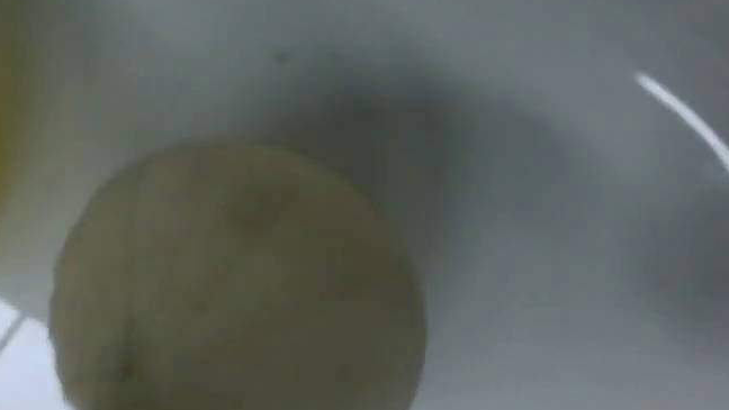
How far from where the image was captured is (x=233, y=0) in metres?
0.146

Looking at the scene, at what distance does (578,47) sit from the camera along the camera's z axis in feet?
0.461

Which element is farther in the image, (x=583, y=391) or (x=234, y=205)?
(x=583, y=391)

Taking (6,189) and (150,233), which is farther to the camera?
(6,189)

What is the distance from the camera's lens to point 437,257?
0.494 ft

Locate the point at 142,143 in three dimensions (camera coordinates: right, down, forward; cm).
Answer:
(-3.3, -0.9, 15.3)

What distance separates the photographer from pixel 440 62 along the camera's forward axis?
14.5 centimetres

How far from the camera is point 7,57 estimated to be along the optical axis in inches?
5.96

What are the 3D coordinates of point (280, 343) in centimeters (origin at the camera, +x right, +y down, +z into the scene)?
(-1.1, 1.8, 13.1)

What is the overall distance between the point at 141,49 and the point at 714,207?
0.083 meters

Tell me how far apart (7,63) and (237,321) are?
5.7cm

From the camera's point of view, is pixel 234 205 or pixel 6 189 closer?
pixel 234 205

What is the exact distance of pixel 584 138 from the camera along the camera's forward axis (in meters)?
0.145

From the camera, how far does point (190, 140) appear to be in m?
0.151

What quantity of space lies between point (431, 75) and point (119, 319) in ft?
0.180

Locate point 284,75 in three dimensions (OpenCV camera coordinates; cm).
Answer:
(-1.2, -1.9, 14.8)

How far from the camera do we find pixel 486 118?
14.7 cm

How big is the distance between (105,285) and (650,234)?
0.076 metres

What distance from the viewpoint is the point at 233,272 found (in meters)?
0.130

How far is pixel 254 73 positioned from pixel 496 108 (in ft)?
0.114

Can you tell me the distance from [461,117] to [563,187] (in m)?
0.017
